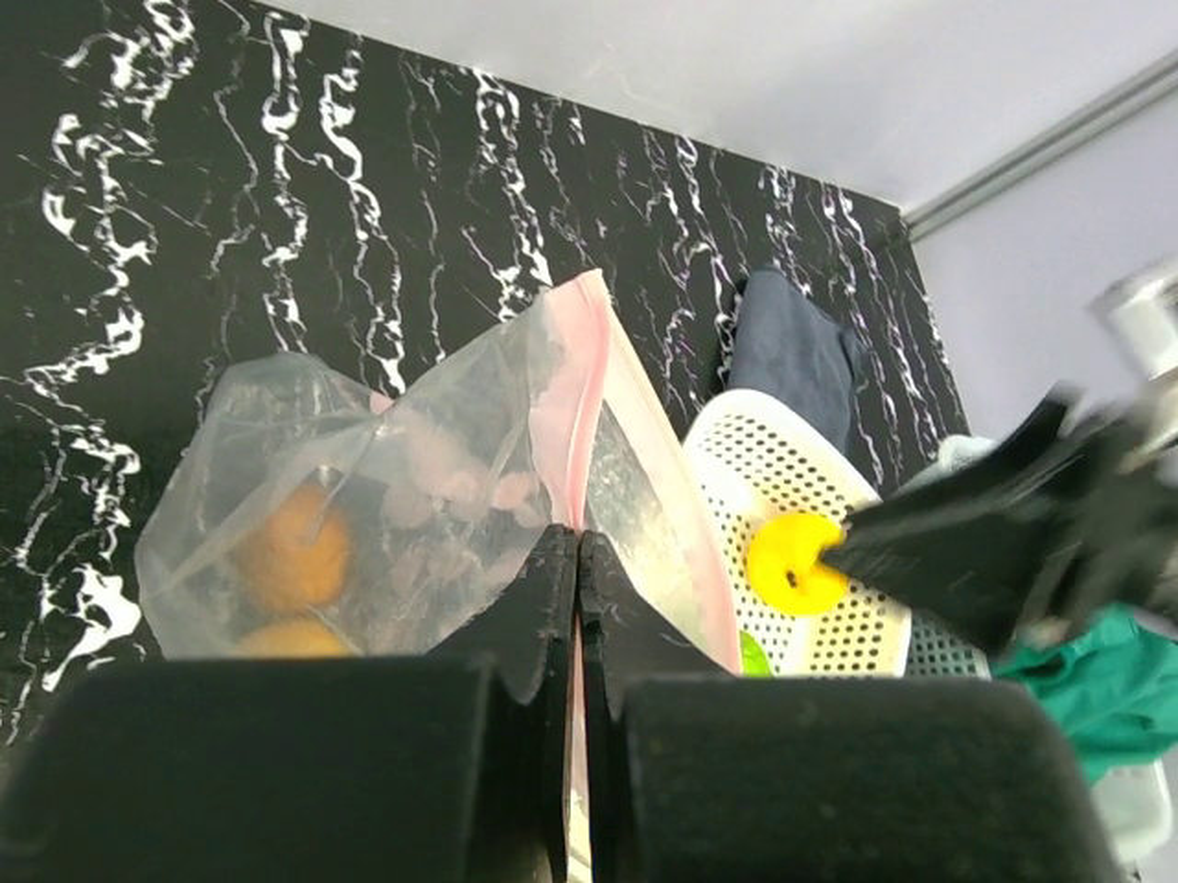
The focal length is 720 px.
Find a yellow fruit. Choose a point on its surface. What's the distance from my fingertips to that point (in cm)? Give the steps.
Where the fingertips would meet: pixel (582, 541), depth: about 14.9 cm
Yellow fruit: pixel (786, 578), depth: about 54.7 cm
Forward = object depth - fingertip depth = 54.7 - 14.9 = 39.8 cm
Right of the fingertips: about 15.1 cm
Down from the fingertips: about 8.0 cm
Distance = sqrt(forward^2 + right^2 + down^2) = sqrt(39.8^2 + 15.1^2 + 8.0^2) = 43.3 cm
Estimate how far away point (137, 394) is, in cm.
38.5
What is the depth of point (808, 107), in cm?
71.6
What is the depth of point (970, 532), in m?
0.274
